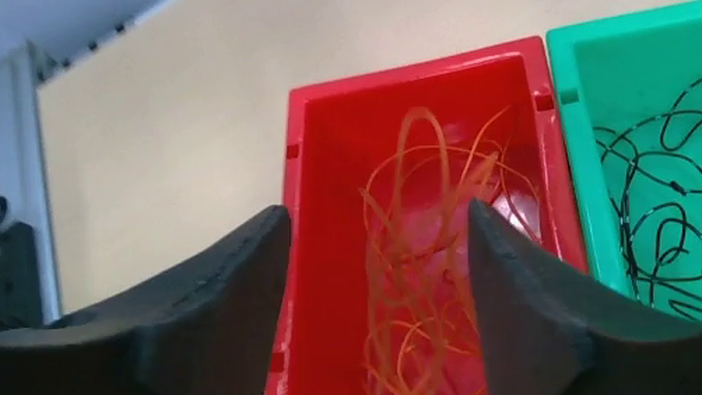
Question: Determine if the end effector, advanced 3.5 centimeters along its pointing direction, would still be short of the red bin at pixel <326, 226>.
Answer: Yes.

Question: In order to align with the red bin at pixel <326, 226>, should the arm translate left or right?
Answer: left

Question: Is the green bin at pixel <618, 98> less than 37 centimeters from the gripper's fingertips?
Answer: Yes.

